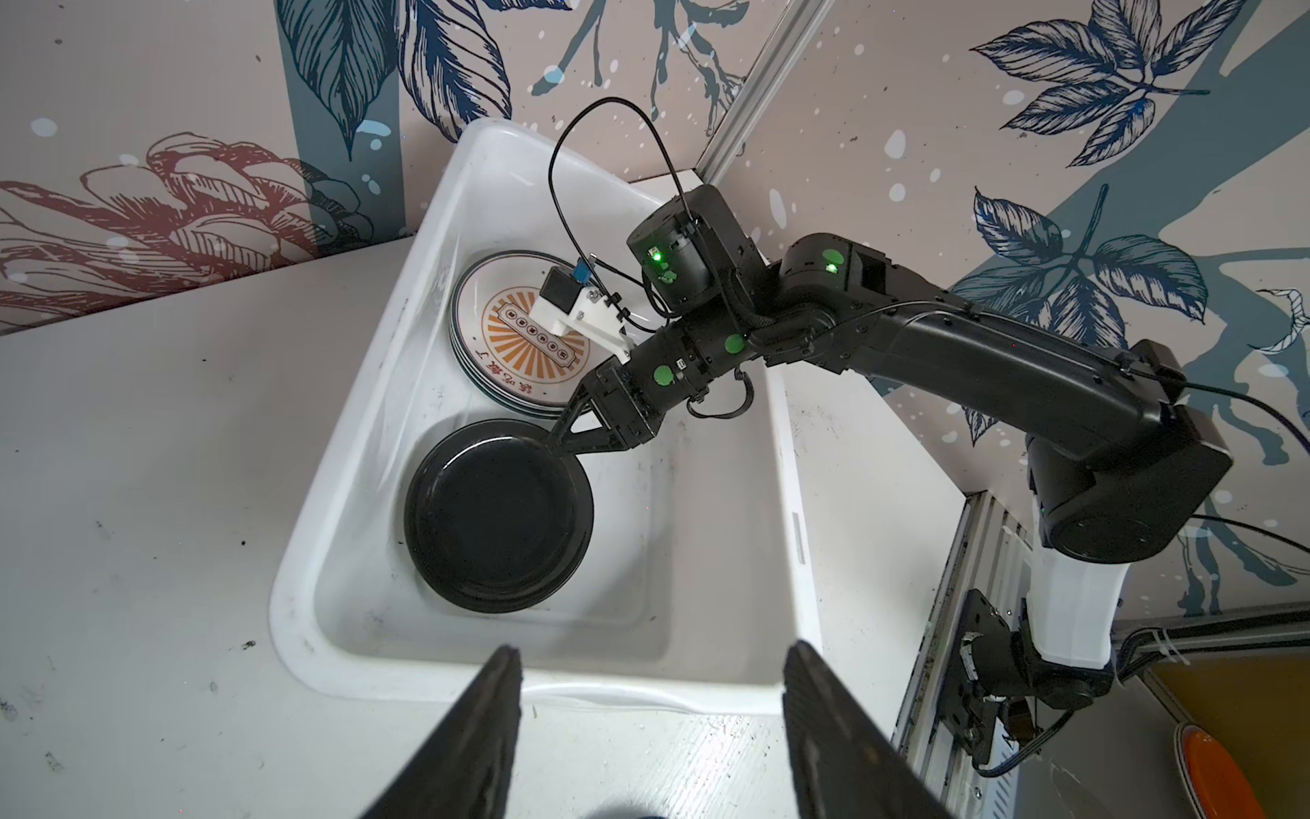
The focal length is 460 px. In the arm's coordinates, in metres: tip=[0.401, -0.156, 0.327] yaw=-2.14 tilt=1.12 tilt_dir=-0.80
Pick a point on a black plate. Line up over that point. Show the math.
Black plate: at (496, 516)
Where the gripper would land: (459, 721)
Offset right in the image ≈ 0.000 m
Offset up in the image ≈ 0.136 m
Image right, in the arm's axes = (cos(yaw), sin(yaw)) = (cos(-2.14), sin(-2.14)) = (-0.539, -0.842)
Image up, in the arm's axes = (-sin(yaw), cos(yaw)) = (0.842, -0.539)
Move = offset right · image right + offset up · image up = 0.000 · (-0.539, -0.842) + 0.136 · (0.842, -0.539) = (0.115, -0.073) m
Target = tip + move = (0.401, -0.156) + (0.115, -0.073) = (0.516, -0.229) m
Distance to move = √(0.115² + (-0.073)²) = 0.136 m
Lined up to begin with (within 0.02 m)? 0.136 ≥ 0.02, so no
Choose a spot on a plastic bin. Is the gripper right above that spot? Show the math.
Plastic bin: at (783, 455)
Where the gripper would land: (459, 721)
Offset right in the image ≈ 0.204 m
Offset up in the image ≈ 0.170 m
Image right, in the arm's axes = (cos(yaw), sin(yaw)) = (cos(-2.14), sin(-2.14)) = (-0.539, -0.842)
Image up, in the arm's axes = (-sin(yaw), cos(yaw)) = (0.842, -0.539)
Move = offset right · image right + offset up · image up = 0.204 · (-0.539, -0.842) + 0.170 · (0.842, -0.539) = (0.033, -0.263) m
Target = tip + move = (0.401, -0.156) + (0.033, -0.263) = (0.434, -0.419) m
Distance to move = √(0.033² + (-0.263)²) = 0.265 m
Lined up (within 0.02 m)? 0.265 ≥ 0.02, so no
